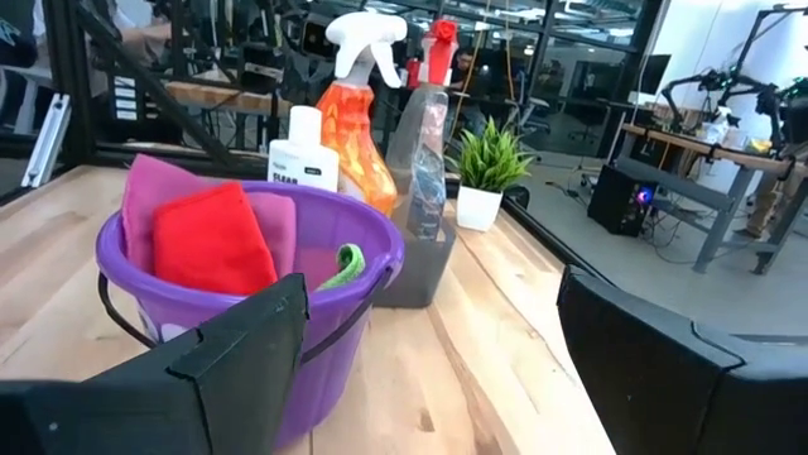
Horizontally speaking, is the red cloth located at (216,240) right of the tool tip?
No
Range to the red cloth located at (216,240) (centimetres)? Just the number.
23
For alignment with the magenta cloth located at (149,190), is a left correction of the hand required?
Yes
From this vantage point, how far off is the magenta cloth located at (149,190) (centimetres)? Just the number.
24
